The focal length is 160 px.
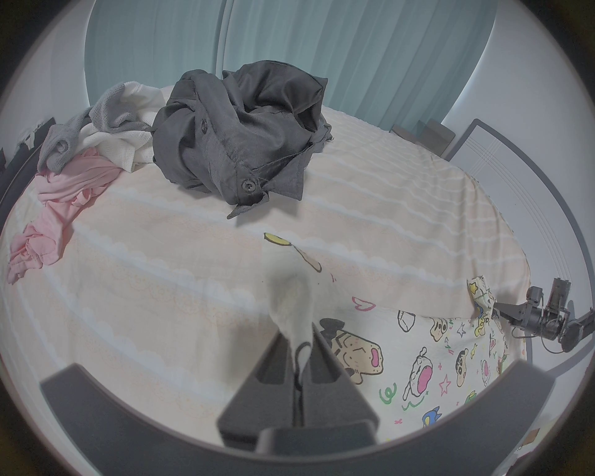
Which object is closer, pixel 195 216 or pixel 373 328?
pixel 373 328

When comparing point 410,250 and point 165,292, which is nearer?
point 165,292

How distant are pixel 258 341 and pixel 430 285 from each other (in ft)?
0.79

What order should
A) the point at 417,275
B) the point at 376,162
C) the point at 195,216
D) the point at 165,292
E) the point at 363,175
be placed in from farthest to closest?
the point at 376,162 → the point at 363,175 → the point at 417,275 → the point at 195,216 → the point at 165,292

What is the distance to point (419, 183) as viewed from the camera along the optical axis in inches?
15.93

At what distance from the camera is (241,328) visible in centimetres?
11.5

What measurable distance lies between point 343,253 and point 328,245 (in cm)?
2.0

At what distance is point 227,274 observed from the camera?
0.14 meters

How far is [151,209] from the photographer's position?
0.15 metres

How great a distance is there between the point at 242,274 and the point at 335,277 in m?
0.09

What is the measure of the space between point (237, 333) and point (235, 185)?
13.0cm

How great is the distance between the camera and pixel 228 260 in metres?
0.15

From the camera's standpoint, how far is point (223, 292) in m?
0.13

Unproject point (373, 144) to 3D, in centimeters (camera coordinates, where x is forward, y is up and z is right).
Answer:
(49.1, 33.5, 27.4)

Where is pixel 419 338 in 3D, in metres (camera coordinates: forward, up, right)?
(0.130, -0.108, 0.132)

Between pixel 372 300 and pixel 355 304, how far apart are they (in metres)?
0.03

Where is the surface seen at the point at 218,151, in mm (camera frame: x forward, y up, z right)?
(126, 78, -71)

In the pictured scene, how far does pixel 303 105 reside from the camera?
20.9 cm

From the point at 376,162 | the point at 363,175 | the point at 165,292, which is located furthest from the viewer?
the point at 376,162

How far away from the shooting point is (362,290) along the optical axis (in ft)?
0.53

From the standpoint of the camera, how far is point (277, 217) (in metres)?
0.19

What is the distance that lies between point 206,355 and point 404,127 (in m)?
1.69

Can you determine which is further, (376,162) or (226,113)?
(376,162)
